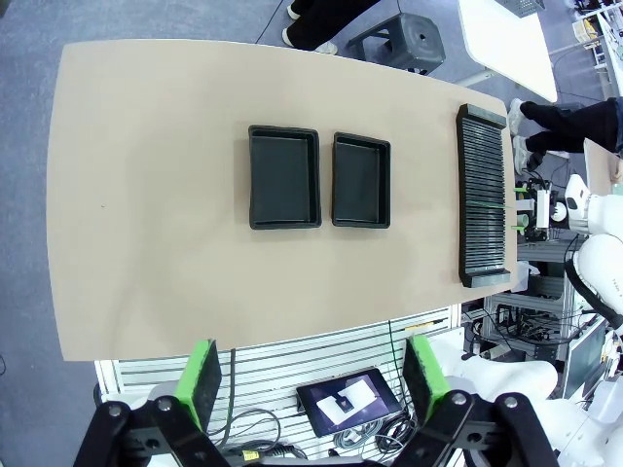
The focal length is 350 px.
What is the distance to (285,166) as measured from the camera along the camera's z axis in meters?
0.67

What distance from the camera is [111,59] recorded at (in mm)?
517

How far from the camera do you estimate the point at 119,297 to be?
1.792 feet

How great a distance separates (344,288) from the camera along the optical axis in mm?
726

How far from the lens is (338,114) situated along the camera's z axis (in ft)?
2.32

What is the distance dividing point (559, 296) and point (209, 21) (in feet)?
8.24

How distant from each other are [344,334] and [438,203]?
0.41 meters

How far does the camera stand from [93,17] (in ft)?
3.79

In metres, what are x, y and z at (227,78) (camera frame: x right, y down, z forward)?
(-0.161, -0.307, 0.612)

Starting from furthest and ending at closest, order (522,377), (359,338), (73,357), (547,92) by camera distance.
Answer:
1. (547,92)
2. (359,338)
3. (522,377)
4. (73,357)

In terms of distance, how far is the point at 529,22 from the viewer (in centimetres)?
107.2

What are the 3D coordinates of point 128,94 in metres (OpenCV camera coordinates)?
(-0.331, -0.259, 0.536)

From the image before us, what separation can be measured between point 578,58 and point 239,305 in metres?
4.64

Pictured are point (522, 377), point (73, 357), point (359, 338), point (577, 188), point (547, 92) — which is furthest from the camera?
point (547, 92)

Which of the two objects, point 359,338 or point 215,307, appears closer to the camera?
point 215,307

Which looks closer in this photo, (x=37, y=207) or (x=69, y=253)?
(x=69, y=253)

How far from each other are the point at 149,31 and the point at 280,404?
1.58 m

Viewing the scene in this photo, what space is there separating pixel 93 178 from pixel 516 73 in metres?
1.30

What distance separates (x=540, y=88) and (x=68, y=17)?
6.780 ft

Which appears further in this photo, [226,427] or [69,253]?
[226,427]

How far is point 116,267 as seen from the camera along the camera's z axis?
0.54 metres

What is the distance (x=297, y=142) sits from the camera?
67.2 cm

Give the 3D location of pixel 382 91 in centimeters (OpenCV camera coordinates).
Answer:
(16.4, -34.0, 75.4)
